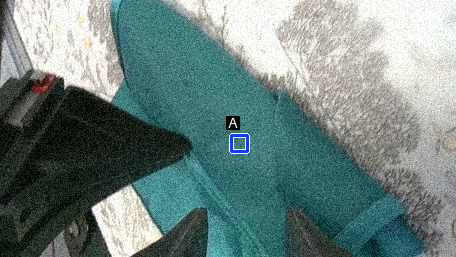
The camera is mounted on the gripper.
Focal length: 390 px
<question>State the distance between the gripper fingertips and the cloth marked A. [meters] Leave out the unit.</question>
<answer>0.072</answer>
